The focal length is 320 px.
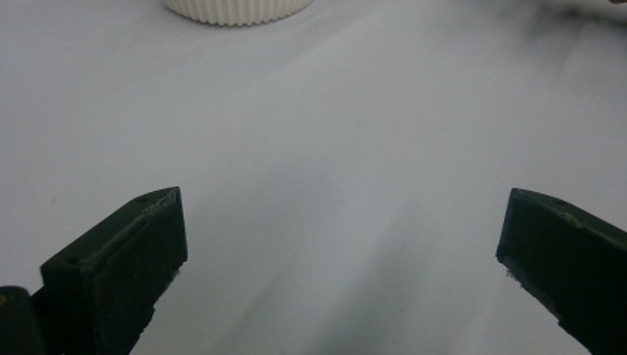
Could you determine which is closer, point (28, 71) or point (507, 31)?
point (28, 71)

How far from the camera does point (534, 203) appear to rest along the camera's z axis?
7.8cm

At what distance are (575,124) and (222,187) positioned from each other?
0.24 meters

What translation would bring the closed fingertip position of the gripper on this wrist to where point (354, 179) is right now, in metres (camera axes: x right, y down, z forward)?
(0.012, -0.006, 0.061)

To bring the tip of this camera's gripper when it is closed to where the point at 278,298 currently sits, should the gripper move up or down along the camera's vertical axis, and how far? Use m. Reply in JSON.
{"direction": "down", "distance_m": 0.043}

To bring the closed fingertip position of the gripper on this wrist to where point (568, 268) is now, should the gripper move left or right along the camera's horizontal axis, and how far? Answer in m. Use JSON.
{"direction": "right", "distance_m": 0.047}

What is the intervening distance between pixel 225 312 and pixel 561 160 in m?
0.21

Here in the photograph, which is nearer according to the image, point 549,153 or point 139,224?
point 139,224

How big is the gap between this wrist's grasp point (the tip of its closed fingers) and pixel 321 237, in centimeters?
4.4

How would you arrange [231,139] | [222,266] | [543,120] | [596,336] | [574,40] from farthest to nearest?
[574,40] → [543,120] → [231,139] → [222,266] → [596,336]

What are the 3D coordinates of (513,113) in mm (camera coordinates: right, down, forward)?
(139, -45, 222)

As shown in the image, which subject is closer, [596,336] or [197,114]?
[596,336]

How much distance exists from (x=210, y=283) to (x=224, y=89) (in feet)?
0.41

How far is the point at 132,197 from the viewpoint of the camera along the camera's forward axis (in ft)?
0.51

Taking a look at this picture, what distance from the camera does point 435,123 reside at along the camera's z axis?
8.20 inches

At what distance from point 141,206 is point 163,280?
0.060 feet

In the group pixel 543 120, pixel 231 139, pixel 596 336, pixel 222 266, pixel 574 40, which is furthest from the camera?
pixel 574 40

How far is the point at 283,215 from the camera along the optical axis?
6.18 inches

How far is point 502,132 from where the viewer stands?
20.9cm

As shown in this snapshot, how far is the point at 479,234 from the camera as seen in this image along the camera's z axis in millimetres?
161

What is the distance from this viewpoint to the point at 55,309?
0.05 meters

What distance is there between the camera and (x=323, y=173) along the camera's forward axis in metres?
0.17

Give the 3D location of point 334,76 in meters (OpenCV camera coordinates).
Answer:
(0.015, -0.072, 0.228)

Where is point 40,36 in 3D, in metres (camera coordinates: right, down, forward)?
(-0.192, -0.100, 0.225)

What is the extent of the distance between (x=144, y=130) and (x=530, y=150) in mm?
234

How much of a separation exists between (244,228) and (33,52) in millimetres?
199

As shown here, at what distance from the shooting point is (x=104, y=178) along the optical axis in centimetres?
16.0
